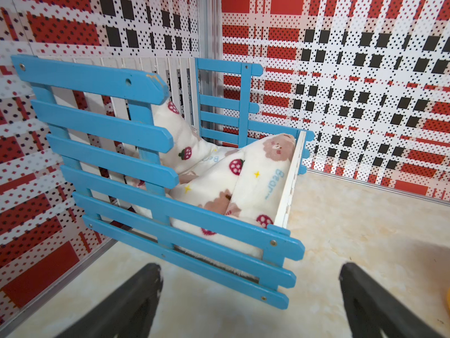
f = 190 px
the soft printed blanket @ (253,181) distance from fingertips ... 0.21 metres
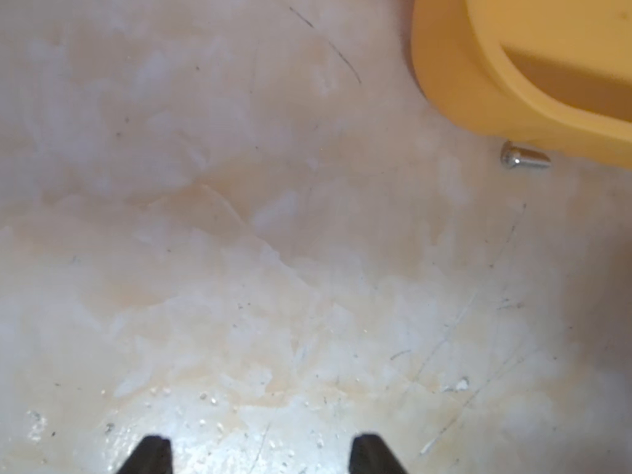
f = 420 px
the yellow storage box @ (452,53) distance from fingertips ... 0.15 metres
